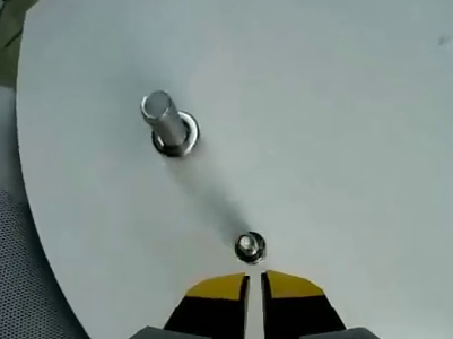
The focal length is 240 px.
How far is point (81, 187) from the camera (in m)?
0.17
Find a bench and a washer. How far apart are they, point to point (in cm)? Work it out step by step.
Bench: pixel (374, 100), depth ≈ 20.5 cm
Washer: pixel (250, 248), depth ≈ 16.8 cm
Gap across the image ≈ 17.6 cm
Depth gap = 20.5 - 16.8 = 3.7 cm
Total distance = √(gap across the image² + depth gap²) = √(17.6² + 3.7²) = 18.0 cm
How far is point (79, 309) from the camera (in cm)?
14.9
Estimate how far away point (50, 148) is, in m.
0.18
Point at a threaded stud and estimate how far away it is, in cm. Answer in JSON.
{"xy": [163, 119], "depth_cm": 12.5}
